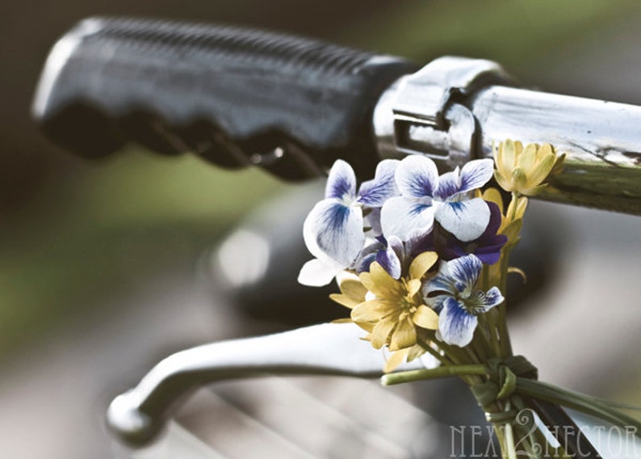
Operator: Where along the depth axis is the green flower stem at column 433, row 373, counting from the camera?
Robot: That's 291 millimeters.
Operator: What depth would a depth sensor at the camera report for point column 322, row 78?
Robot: Estimated at 416 millimeters.
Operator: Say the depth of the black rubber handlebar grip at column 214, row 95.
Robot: Estimated at 445 millimeters.
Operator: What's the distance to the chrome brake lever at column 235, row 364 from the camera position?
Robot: It's 362 millimeters away.
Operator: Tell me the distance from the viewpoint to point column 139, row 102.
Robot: Point column 139, row 102 sits about 468 millimeters away.
